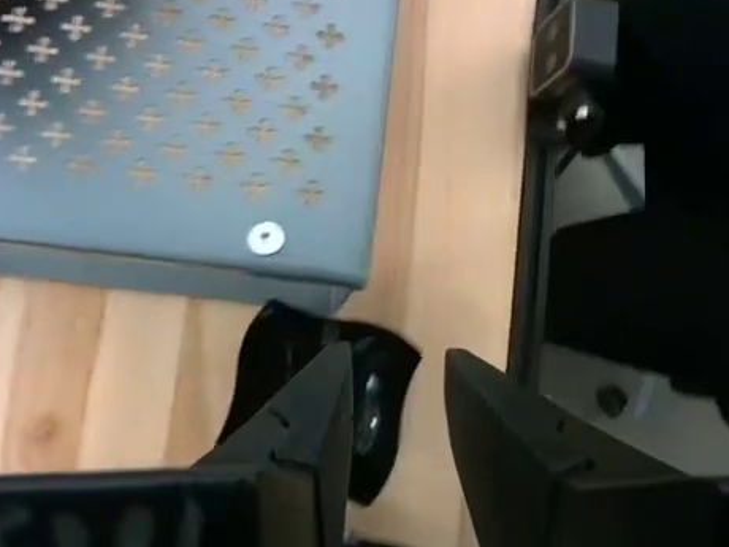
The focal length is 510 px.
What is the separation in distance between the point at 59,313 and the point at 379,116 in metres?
0.22

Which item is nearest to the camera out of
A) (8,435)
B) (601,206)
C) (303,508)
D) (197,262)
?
(303,508)

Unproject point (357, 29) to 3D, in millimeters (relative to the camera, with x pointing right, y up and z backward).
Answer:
(-3, 95, -200)

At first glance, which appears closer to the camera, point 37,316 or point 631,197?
point 37,316

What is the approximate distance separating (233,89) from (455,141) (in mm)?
214

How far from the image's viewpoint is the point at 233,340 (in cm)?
30.6

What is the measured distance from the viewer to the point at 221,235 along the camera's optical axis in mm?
176

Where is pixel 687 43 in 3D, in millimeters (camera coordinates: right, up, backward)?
(367, 262, -587)

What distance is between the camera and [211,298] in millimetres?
308

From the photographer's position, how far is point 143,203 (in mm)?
174

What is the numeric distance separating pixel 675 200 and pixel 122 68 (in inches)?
24.14

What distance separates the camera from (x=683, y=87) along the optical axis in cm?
58.9

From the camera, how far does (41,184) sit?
16.9 cm

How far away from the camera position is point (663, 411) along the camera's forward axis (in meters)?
1.07

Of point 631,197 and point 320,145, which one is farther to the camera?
point 631,197

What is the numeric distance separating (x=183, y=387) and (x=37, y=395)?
80 mm

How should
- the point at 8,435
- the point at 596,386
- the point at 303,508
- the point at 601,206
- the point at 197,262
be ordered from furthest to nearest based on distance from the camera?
1. the point at 596,386
2. the point at 601,206
3. the point at 8,435
4. the point at 197,262
5. the point at 303,508

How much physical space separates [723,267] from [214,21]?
1.910 ft

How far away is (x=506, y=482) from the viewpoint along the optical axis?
0.07 metres

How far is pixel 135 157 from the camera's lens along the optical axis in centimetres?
17.6

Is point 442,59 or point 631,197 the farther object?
point 631,197

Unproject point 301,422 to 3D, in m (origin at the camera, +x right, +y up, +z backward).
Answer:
(-0.009, -0.021, -0.070)

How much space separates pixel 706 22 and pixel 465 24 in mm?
380
